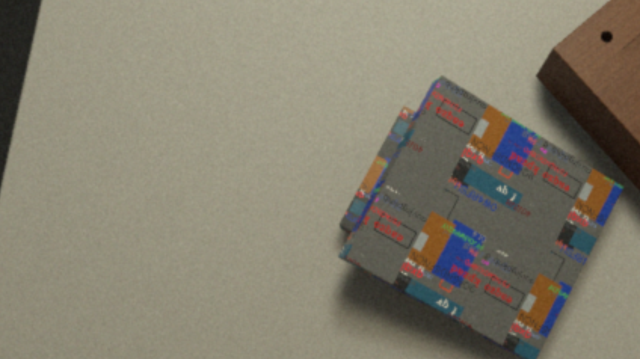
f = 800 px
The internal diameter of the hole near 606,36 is 8 mm.
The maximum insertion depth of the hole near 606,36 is 11 mm.
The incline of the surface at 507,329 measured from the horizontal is 14 deg.
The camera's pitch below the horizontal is 78 deg.
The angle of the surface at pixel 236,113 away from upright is 90 deg.
